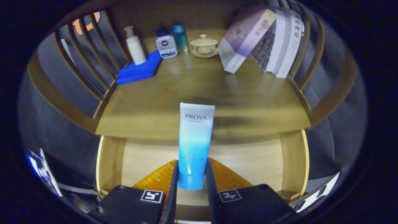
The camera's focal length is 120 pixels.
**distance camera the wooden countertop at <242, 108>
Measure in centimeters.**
21.9 centimeters

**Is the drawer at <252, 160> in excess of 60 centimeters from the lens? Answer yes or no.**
No

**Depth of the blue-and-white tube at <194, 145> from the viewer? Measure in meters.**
0.116 meters

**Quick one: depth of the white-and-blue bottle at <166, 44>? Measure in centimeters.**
30.1 centimeters

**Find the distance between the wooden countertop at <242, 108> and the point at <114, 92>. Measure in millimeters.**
351 millimeters

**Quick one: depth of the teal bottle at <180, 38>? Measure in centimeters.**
30.3 centimeters

